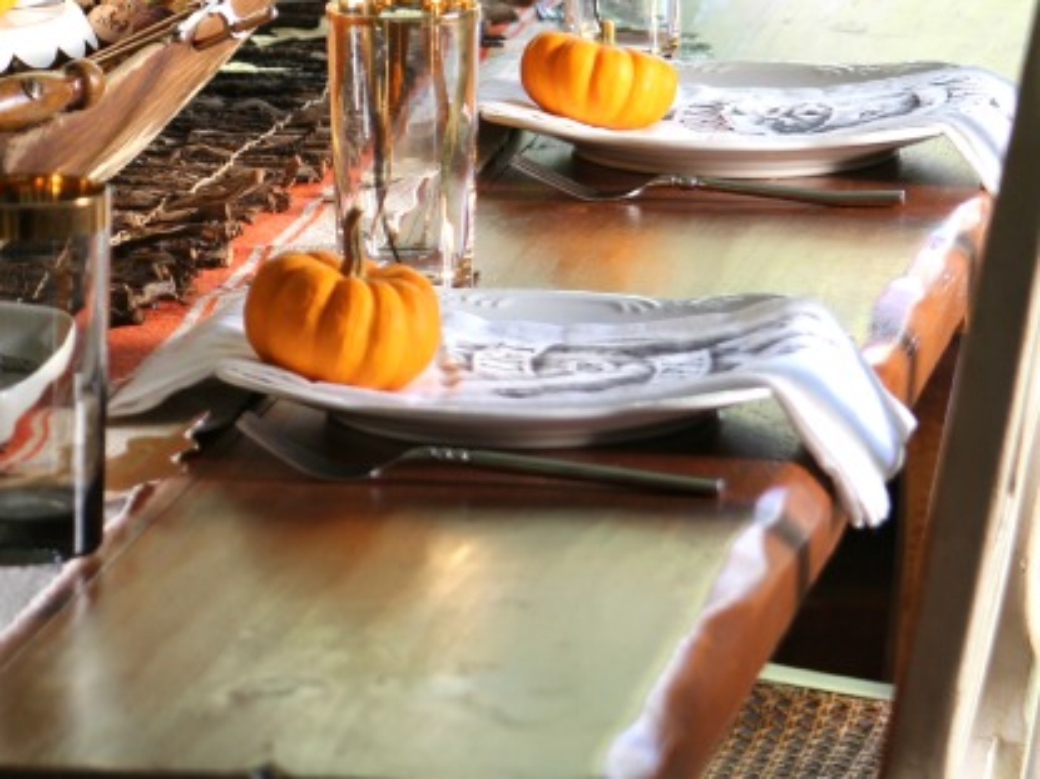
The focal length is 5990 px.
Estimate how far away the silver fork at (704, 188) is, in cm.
308.8
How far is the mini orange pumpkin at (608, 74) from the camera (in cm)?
312.4
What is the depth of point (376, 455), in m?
2.651
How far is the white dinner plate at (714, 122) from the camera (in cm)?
315.0
